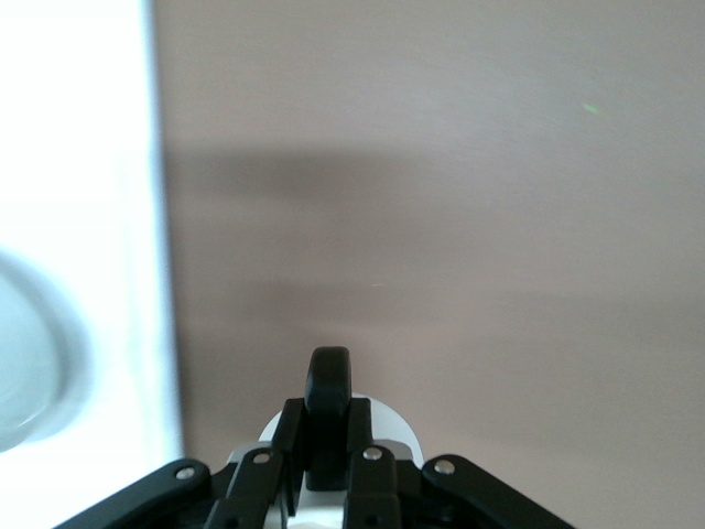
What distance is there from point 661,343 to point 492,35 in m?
0.246

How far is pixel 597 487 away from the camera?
1.134 feet

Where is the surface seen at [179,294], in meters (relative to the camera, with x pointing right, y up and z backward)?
(-0.134, -0.022, -0.324)

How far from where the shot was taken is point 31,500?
391 millimetres

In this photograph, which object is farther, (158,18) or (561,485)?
(561,485)

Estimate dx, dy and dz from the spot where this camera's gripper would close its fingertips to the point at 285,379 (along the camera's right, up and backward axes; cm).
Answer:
(-4.4, -3.0, -17.4)

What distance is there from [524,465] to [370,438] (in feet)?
0.907

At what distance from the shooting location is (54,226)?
314 millimetres

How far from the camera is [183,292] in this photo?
32.3 centimetres

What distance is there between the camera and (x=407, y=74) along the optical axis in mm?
269

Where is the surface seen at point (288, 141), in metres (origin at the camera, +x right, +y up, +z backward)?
(-0.045, 0.084, -0.286)

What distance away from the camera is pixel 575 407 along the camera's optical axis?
0.327 metres

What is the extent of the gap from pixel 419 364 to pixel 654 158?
21.1 centimetres

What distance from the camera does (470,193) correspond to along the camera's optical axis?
11.30 inches

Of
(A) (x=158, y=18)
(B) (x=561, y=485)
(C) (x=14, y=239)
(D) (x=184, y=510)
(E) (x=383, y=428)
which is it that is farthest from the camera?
(B) (x=561, y=485)

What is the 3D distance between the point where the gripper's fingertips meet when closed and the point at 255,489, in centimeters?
6.7

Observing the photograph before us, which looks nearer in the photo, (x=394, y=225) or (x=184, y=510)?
(x=184, y=510)

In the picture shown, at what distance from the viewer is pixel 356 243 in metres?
0.302

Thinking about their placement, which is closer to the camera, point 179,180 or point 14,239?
point 179,180

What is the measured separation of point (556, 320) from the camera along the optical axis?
30.8 centimetres

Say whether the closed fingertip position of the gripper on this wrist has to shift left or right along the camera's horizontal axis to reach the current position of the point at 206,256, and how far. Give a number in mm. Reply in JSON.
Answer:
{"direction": "left", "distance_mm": 99}

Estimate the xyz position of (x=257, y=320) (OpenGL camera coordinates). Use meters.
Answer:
(-0.075, -0.041, -0.325)

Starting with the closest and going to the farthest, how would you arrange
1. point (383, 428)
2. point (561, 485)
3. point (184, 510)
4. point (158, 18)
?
point (184, 510) → point (383, 428) → point (158, 18) → point (561, 485)

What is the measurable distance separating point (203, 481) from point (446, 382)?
24.8cm

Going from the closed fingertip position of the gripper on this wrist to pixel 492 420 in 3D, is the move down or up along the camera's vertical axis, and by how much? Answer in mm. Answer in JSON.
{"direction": "down", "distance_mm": 62}

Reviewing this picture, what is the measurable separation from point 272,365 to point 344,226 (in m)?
0.125

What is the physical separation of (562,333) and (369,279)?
147mm
